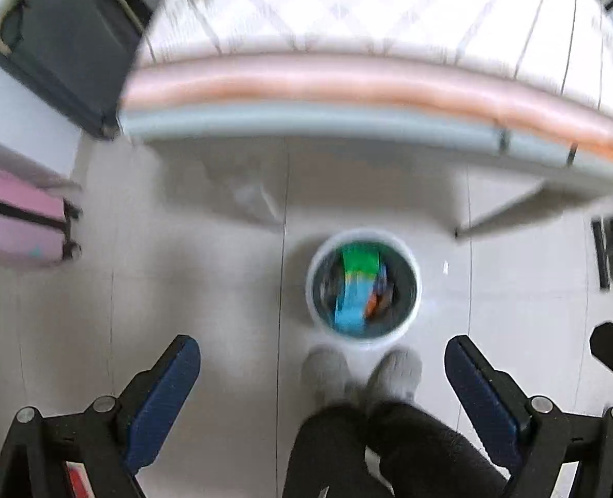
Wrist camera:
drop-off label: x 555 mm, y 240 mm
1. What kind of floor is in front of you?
The floor is covered in pale, glossy tiles.
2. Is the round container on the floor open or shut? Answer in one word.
Open
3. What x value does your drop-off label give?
The drop-off label gives an x value of 555 mm.
4. From this vantage point, how far off is the round white trash bin at (414,288)? (Unit: cm) Number only.
64.1
5. Can you measure the round white trash bin at (414,288) to the point at (163,318)? (Unit: cm) Number only.
71.6
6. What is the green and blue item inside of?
The green and blue item is inside the round white bin.
7. What distance is there between the point at (70,249) and the checked cloth at (344,0)? (Unit: cm) Number only.
111.9
8. Estimate the camera's range to the point at (163,318). (Unit: cm) Number only.
88.5
